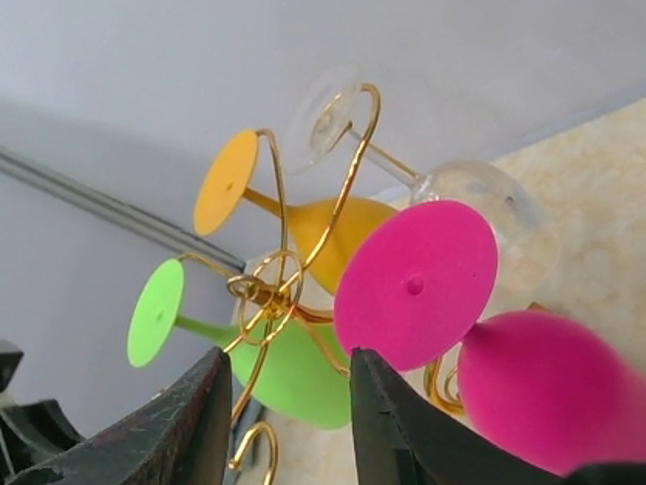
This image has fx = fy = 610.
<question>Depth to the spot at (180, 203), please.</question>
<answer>Approximately 101.5 cm.</answer>
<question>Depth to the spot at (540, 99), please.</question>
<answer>Approximately 65.3 cm.</answer>
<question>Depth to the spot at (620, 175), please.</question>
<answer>Approximately 58.0 cm.</answer>
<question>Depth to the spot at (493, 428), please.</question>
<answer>Approximately 27.3 cm.</answer>
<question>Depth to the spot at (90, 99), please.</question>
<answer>Approximately 80.6 cm.</answer>
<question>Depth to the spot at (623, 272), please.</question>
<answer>Approximately 53.3 cm.</answer>
